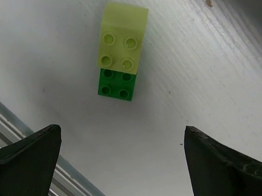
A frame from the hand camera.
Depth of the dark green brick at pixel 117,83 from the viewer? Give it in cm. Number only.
20.2
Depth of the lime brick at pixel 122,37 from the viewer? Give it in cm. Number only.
16.7
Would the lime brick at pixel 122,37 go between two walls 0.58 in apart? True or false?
False
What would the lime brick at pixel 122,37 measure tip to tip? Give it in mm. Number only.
51
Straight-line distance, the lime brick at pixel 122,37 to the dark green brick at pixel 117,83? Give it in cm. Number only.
4.7
